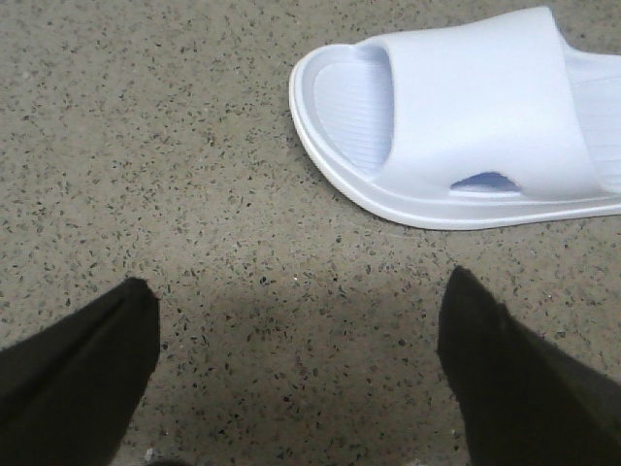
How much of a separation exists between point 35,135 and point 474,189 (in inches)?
8.64

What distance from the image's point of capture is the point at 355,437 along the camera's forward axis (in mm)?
196

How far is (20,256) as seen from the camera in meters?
0.219

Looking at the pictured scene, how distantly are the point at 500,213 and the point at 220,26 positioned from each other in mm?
189

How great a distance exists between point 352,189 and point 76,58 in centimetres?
17.3

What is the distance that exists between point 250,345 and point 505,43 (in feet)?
0.572

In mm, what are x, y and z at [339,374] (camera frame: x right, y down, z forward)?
(12, 70, 205)

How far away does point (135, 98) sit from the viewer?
0.258 meters

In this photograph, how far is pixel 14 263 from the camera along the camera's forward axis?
21.8 centimetres

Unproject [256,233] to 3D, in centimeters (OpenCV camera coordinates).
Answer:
(-2.6, 1.1, 23.0)

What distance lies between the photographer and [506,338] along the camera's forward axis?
0.087 m

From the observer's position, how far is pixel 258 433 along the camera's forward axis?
0.638ft

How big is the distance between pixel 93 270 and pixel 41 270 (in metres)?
0.023

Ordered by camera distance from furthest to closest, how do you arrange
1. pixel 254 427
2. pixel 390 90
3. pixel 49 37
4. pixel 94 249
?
pixel 49 37 > pixel 390 90 > pixel 94 249 > pixel 254 427

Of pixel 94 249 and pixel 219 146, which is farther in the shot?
pixel 219 146

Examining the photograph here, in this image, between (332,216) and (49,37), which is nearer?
(332,216)

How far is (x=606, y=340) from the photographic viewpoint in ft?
0.713

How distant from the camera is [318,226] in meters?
0.234

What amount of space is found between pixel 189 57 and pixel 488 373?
0.238 m

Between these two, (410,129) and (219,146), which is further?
(219,146)

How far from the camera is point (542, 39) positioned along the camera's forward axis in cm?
20.9

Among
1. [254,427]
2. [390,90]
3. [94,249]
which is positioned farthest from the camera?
[390,90]

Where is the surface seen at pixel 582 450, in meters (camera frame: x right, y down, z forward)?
(0.038, 0.034, 0.067)
